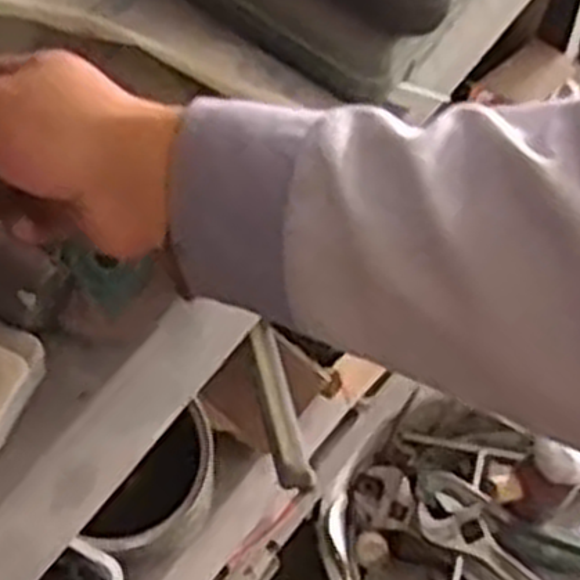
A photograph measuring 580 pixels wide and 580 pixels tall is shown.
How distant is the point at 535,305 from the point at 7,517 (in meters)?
0.320

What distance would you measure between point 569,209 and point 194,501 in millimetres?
560

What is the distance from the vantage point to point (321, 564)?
129.6 cm

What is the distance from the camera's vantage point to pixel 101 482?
59.7cm

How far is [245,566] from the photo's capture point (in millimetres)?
1205

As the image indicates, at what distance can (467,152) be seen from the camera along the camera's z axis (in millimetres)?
391

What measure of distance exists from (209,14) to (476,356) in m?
0.361

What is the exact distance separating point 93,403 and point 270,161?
21.8 centimetres

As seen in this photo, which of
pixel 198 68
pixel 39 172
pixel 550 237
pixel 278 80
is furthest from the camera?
pixel 278 80

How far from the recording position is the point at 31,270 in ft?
1.858

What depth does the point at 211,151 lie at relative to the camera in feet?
1.420

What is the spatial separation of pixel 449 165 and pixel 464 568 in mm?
988

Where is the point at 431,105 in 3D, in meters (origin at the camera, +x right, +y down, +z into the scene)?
(0.083, -0.109, 0.669)

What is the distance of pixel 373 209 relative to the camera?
39.6 centimetres

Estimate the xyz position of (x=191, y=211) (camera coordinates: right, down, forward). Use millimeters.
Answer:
(-39, -31, 436)

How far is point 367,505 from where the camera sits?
1347mm

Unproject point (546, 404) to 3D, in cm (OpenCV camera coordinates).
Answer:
(8.4, 3.8, 37.3)

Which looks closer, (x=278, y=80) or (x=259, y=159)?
(x=259, y=159)

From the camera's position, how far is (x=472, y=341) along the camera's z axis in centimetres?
37.9

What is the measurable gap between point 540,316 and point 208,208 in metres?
0.137

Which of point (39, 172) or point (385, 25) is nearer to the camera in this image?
point (39, 172)

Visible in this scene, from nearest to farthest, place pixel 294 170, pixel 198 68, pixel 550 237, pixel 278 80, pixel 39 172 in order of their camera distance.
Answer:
pixel 550 237 < pixel 294 170 < pixel 39 172 < pixel 198 68 < pixel 278 80

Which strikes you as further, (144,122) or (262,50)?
(262,50)
